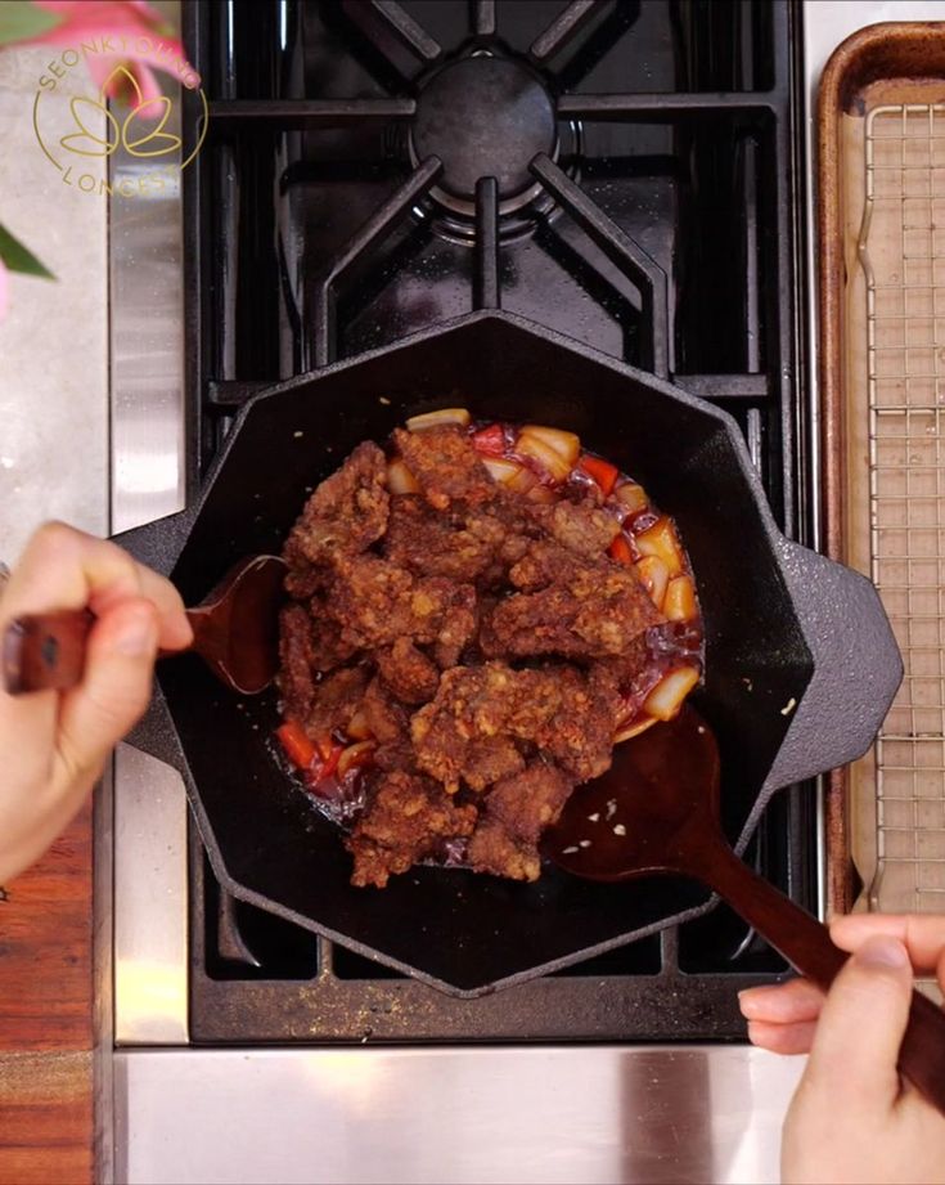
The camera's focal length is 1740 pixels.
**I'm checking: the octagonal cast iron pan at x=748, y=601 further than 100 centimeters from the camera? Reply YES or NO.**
NO

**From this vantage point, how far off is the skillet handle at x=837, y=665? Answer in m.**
The camera is 0.766 meters from the skillet handle at x=837, y=665.

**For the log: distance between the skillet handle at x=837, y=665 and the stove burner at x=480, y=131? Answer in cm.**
I'd say 32.7 centimeters.

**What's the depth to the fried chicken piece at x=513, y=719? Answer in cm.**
79.7 centimeters from the camera.

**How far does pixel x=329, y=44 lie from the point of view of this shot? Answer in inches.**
35.5 inches or so.

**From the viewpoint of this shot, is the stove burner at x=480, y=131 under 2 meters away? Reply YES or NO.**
YES

